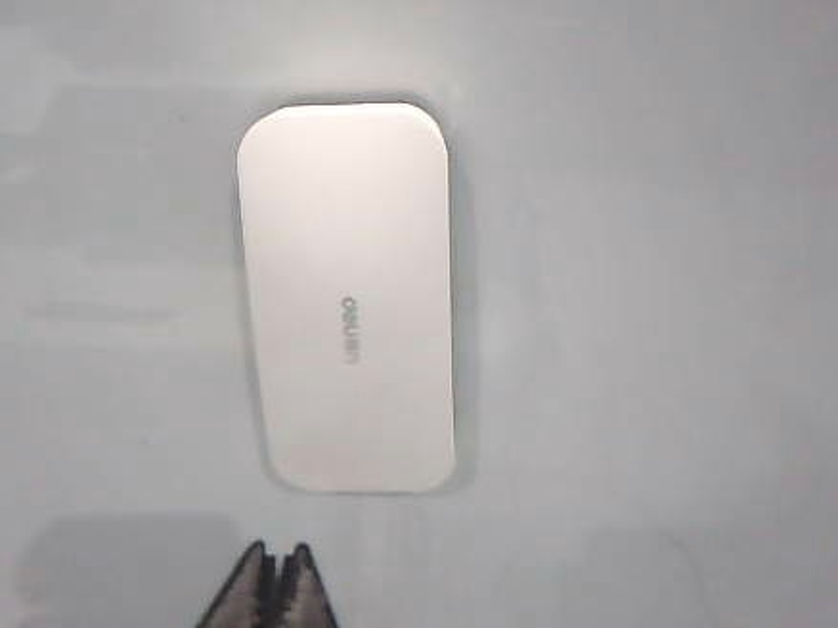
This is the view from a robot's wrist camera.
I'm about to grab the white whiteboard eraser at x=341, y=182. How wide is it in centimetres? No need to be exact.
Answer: 6 cm
